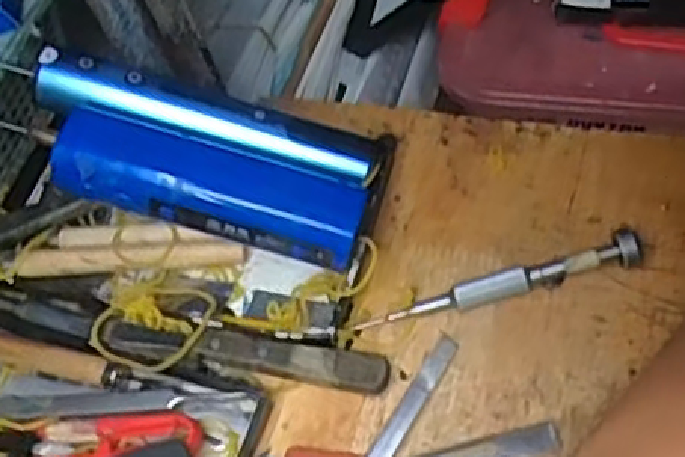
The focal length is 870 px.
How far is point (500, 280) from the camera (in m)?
0.37
